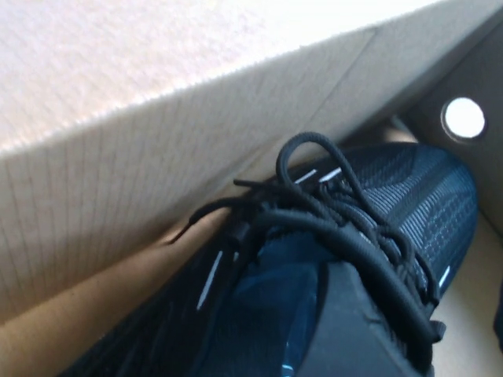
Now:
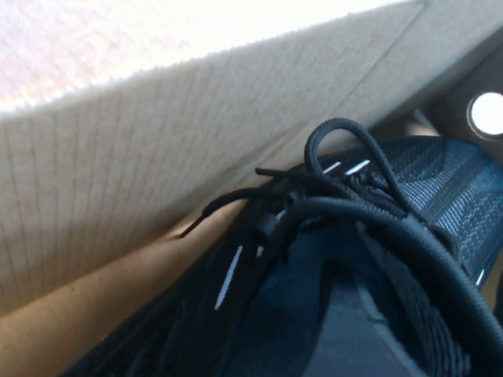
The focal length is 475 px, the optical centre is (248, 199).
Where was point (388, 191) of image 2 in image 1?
[355, 197]
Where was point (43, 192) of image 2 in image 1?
[40, 211]
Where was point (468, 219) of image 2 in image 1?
[433, 220]
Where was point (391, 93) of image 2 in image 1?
[361, 105]
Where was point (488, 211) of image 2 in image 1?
[454, 212]
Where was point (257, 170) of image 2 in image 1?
[235, 181]
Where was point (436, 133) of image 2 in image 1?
[413, 138]
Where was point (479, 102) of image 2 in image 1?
[452, 107]
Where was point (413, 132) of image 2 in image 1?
[390, 137]
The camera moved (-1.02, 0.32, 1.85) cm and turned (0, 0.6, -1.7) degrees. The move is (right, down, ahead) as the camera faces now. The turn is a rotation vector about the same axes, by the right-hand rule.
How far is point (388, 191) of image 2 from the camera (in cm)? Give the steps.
Match in image 1: (355, 197)
Lens distortion: small
Corrected for the turn = (355, 197) rotated by (0, -0.6, 1.7) degrees = (350, 200)
Parallax in x = 350 - 388 = -38 px
Pixels from centre = 350 - 248 = 102 px
Depth = (focal length * move right - pixels from centre * move ahead) / parallax = (475 * (-1.02) - 102 * 1.85) / (-38) = (-484.5 - 188.7) / (-38) = -673.2 / (-38) = 17.7 cm
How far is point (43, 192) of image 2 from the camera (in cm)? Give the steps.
Match in image 1: (40, 211)
Lens distortion: small
Corrected for the turn = (40, 211) rotated by (0, -0.6, 1.7) degrees = (34, 205)
Parallax in y = 205 - 192 = 13 px
Pixels from centre = 205 - 199 = 6 px
Depth = (focal length * move down - pixels from centre * move ahead) / parallax = (475 * 0.32 - 6 * 1.85) / 13 = (152 - 11.1) / 13 = 140.9 / 13 = 10.8 cm
